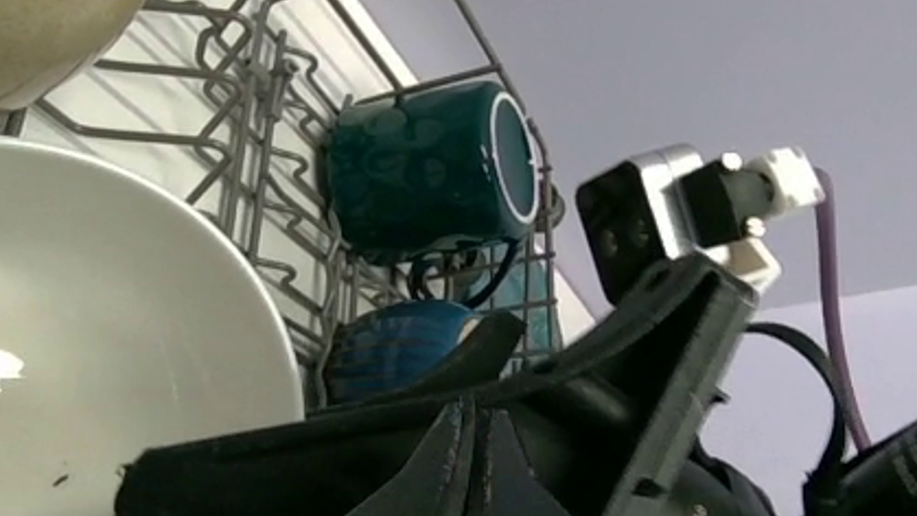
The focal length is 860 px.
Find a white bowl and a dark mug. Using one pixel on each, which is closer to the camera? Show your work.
White bowl: pixel (134, 350), depth ≈ 19.1 cm
Dark mug: pixel (432, 169), depth ≈ 41.8 cm
Compare the depths: 19.1 < 41.8
Closer to the camera: white bowl
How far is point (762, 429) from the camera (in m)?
0.916
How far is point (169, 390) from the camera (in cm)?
19.4
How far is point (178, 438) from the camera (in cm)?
19.5
